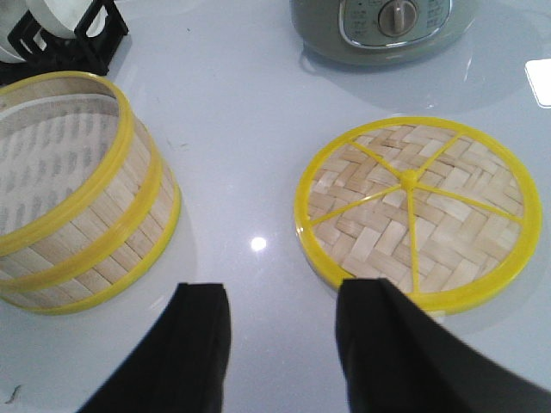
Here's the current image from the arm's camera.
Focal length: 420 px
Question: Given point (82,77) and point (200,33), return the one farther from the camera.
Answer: Point (200,33).

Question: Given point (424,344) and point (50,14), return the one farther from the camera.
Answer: Point (50,14).

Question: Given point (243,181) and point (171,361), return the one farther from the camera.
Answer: Point (243,181).

